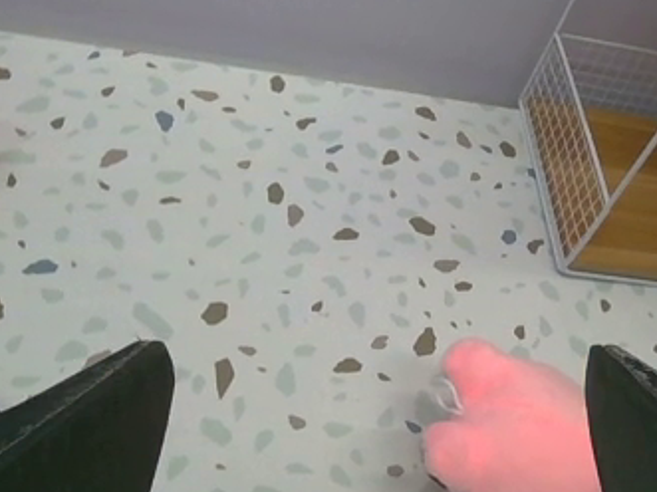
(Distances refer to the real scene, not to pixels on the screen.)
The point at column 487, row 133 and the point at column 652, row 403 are 23 inches apart.
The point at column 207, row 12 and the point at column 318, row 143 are 6 inches apart.
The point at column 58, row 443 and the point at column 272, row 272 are 17 inches apart.
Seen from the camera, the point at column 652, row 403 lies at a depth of 4 inches.
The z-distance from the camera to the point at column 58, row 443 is 4 inches.
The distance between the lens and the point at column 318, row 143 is 24 inches.
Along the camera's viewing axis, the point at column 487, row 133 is 26 inches out.
